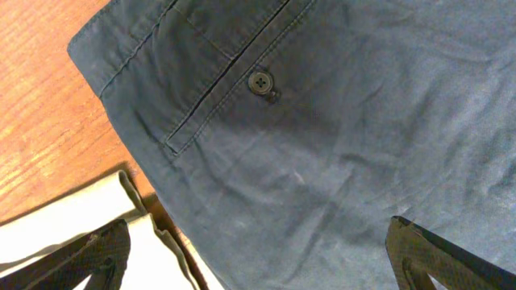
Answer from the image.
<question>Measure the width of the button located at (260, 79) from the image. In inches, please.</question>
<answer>~0.6 in</answer>
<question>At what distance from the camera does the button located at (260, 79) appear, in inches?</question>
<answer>~6.5 in</answer>
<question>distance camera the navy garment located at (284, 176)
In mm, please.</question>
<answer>~167 mm</answer>
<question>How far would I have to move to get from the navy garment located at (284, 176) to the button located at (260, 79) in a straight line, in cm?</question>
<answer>~6.3 cm</answer>
